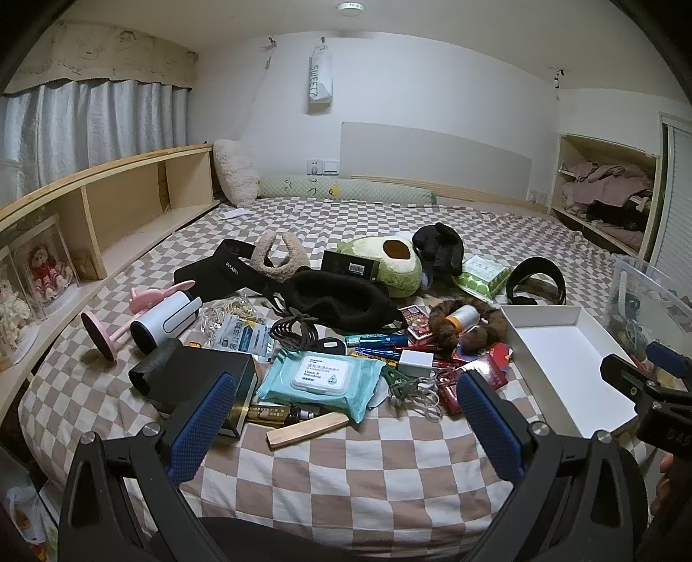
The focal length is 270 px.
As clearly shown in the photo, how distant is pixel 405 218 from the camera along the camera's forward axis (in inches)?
41.38

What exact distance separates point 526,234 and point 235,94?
162.3cm

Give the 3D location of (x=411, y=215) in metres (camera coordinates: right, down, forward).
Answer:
(0.295, -0.349, 1.085)

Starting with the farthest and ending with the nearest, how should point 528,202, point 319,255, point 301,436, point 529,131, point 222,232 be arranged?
point 528,202, point 529,131, point 222,232, point 319,255, point 301,436

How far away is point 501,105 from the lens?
3.317ft

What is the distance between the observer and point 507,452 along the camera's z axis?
0.063 metres

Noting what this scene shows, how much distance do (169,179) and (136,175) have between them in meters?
0.221

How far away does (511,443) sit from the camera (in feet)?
0.204

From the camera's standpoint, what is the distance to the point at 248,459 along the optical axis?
0.772 ft

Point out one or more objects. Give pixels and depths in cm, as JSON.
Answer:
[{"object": "avocado toy", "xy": [392, 266], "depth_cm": 50.5}, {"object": "stick", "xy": [308, 429], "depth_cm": 27.2}]

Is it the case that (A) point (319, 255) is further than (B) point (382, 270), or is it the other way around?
(A) point (319, 255)

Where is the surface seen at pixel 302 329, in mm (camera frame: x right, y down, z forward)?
(-56, 45, 363)

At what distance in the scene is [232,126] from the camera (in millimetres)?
1135

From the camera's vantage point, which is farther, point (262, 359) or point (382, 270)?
point (382, 270)

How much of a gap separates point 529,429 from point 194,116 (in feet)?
5.675

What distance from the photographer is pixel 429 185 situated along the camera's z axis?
4.320ft

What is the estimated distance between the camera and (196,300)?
42.5 centimetres

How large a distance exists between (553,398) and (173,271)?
81.3 centimetres
